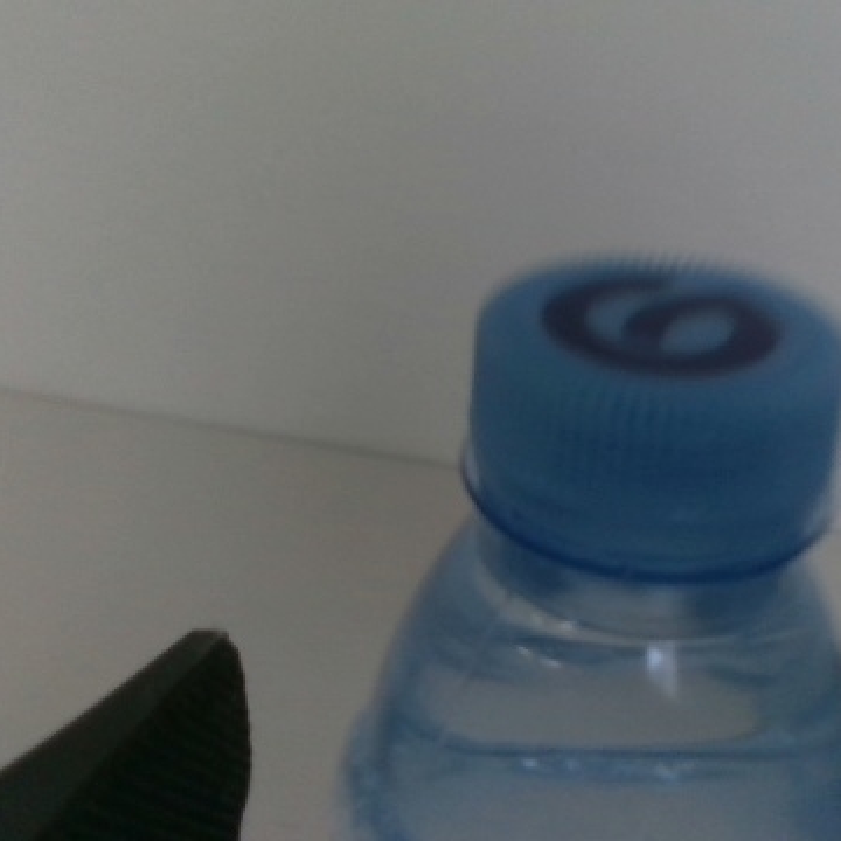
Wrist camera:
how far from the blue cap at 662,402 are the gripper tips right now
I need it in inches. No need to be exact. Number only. 8
